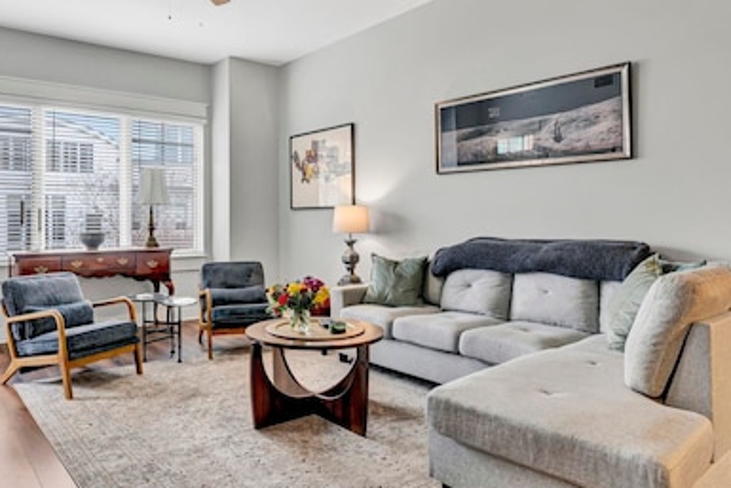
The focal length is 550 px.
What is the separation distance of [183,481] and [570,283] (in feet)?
8.43

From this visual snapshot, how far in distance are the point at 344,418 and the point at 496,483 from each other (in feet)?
3.53

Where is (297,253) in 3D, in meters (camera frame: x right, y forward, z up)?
(-0.80, 6.13, -0.11)

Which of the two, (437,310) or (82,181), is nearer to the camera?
(437,310)

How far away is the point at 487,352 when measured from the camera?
10.9 ft

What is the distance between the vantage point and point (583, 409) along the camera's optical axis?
200 centimetres

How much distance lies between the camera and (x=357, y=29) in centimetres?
528

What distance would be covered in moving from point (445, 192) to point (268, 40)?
243 centimetres

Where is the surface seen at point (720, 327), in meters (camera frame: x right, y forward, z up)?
(1.22, 2.12, -0.30)

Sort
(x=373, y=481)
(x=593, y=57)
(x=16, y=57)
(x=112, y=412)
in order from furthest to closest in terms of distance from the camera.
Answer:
1. (x=16, y=57)
2. (x=593, y=57)
3. (x=112, y=412)
4. (x=373, y=481)

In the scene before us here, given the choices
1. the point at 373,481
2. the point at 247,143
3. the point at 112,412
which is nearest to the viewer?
the point at 373,481

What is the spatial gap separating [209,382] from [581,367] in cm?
239

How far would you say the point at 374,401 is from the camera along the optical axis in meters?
3.43

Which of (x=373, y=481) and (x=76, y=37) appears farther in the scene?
(x=76, y=37)

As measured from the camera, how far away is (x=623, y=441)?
1787mm

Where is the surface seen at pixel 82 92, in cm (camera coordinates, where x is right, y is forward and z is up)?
(-284, 518, 152)

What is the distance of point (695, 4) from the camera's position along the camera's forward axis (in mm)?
3394

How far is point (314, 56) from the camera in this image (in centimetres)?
587

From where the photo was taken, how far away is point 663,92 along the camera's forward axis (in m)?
3.52

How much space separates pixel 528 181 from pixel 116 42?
414 cm

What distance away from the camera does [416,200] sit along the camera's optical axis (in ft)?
16.0

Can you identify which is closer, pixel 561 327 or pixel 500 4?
pixel 561 327

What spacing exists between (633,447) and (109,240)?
16.8 feet
